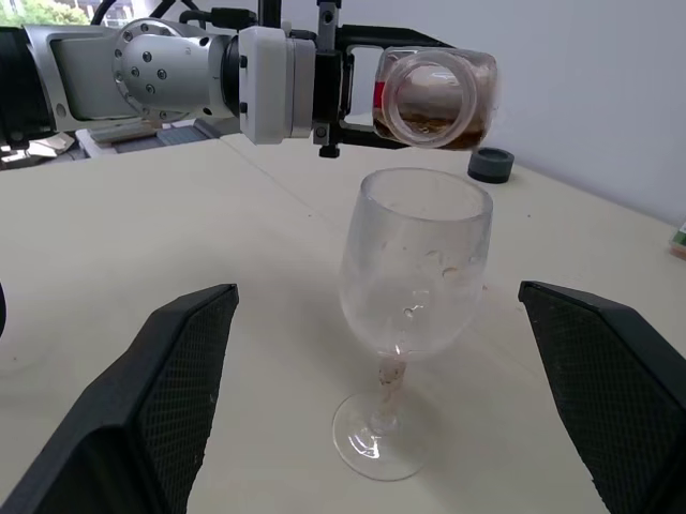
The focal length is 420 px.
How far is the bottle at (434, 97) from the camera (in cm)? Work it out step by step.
Real span ~ 5.6 cm
Edge pixels: (374, 93), (494, 102)
Span in the image = sqrt((494 - 374)**2 + (102 - 93)**2) = 120 px
Distance from the camera = focal length * real span / span in the image = 420 * 5.6 / 120 = 19.6 cm
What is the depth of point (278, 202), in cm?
55.0
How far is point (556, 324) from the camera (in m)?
0.088
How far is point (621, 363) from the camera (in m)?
0.068
